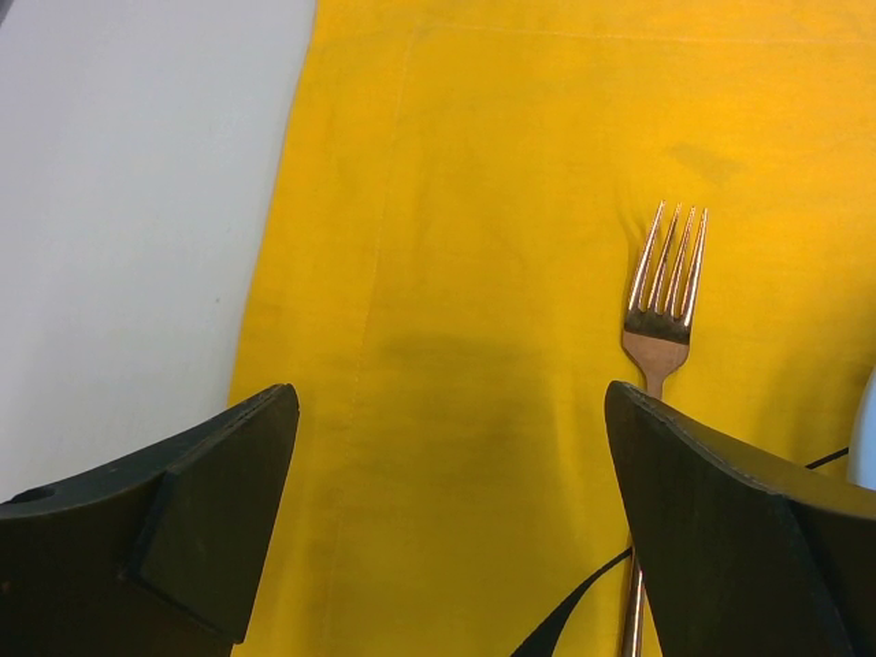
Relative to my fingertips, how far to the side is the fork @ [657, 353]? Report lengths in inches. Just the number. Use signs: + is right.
+2.9
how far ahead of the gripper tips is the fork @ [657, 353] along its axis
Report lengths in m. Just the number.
0.033
